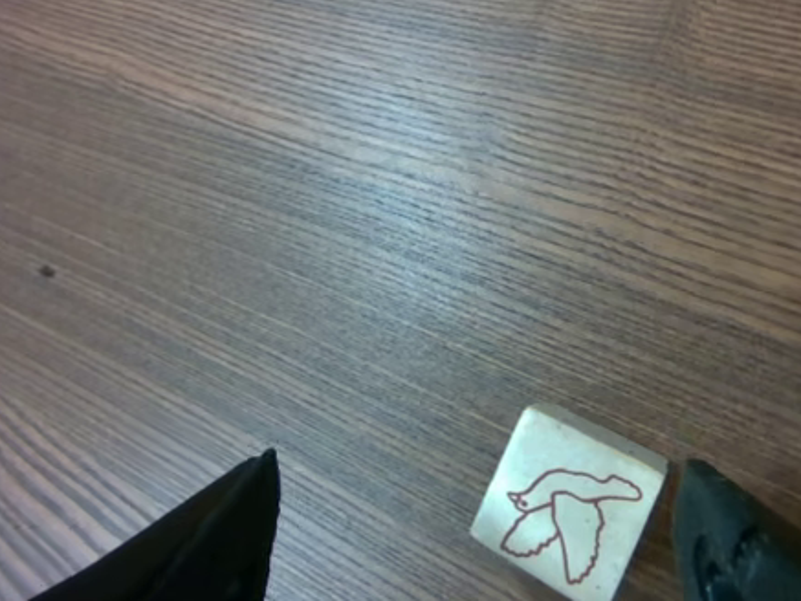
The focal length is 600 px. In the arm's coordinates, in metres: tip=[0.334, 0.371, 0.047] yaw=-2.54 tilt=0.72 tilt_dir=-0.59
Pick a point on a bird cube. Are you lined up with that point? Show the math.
Bird cube: at (578, 480)
Spot straight below the gripper: (517, 471)
Gap right in the image ~ 0.011 m
Gap up in the image ~ -0.002 m
Image right, in the arm's axes = (cos(yaw), sin(yaw)) = (cos(-2.54), sin(-2.54)) = (-0.824, -0.566)
Image up, in the arm's axes = (-sin(yaw), cos(yaw)) = (0.566, -0.824)
Move = gap right * image right + gap up * image up = 0.011 * (-0.824, -0.566) + (-0.002) * (0.566, -0.824) = (-0.010, -0.005) m
Target = tip + move = (0.334, 0.371) + (-0.010, -0.005) = (0.324, 0.366) m
Distance to move = sqrt((-0.010)**2 + (-0.005)**2) = 0.011 m
Lined up (within 0.02 m)? 0.011 < 0.02, so yes
